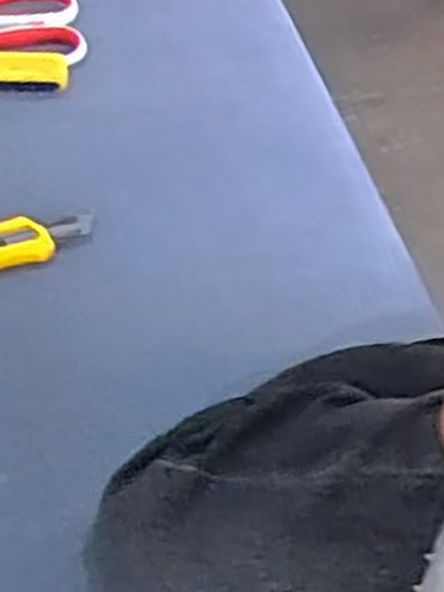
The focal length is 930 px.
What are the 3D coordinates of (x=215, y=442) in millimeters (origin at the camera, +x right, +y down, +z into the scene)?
(-3, 62, 398)

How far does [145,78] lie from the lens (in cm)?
70.8

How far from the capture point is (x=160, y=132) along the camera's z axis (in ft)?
2.202

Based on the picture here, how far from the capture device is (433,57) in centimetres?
206.5

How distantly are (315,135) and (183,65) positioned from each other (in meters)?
0.121

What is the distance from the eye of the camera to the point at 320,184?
2.185ft

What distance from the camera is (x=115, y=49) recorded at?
0.725 meters

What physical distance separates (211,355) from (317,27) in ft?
5.425

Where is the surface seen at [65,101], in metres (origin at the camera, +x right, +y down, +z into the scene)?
(-0.116, -0.144, 0.677)

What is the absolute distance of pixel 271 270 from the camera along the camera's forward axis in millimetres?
605

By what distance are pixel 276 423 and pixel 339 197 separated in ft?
0.960

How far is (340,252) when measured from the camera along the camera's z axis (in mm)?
625

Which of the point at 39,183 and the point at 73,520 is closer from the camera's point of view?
the point at 73,520

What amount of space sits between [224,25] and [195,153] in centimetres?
15.8

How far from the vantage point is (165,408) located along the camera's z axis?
0.529 meters

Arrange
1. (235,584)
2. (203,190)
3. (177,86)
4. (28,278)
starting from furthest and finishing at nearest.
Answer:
(177,86) → (203,190) → (28,278) → (235,584)

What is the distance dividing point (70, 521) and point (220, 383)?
0.119 meters

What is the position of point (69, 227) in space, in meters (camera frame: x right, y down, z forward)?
(-0.099, -0.044, 0.593)

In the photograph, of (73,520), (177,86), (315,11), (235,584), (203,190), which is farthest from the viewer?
(315,11)

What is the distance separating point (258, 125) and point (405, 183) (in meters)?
1.176

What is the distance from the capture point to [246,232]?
0.624m

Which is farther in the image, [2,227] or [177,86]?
[177,86]
